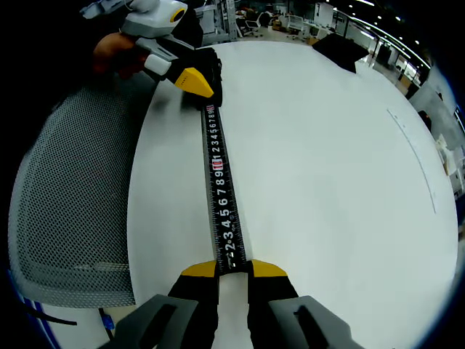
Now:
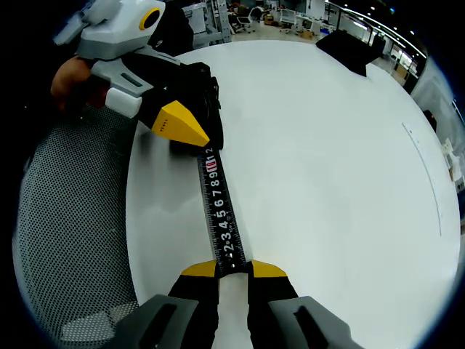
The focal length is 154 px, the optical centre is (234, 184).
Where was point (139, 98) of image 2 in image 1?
[170, 62]
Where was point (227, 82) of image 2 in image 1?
[229, 68]
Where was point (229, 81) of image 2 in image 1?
[231, 67]
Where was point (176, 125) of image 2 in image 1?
[192, 80]
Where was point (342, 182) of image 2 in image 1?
[318, 131]
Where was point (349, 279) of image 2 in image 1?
[334, 210]
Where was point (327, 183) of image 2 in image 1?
[304, 130]
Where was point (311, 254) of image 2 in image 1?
[292, 176]
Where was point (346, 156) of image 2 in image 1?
[322, 117]
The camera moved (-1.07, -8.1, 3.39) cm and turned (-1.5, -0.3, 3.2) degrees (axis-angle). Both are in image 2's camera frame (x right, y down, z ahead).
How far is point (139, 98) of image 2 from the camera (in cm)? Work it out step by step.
Same point in image 1: (170, 62)
Lens distortion: too large to triangulate
Depth ≈ 9.4 cm
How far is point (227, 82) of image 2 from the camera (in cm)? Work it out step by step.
Same point in image 1: (229, 68)
Lens distortion: too large to triangulate
Depth ≈ 22.2 cm
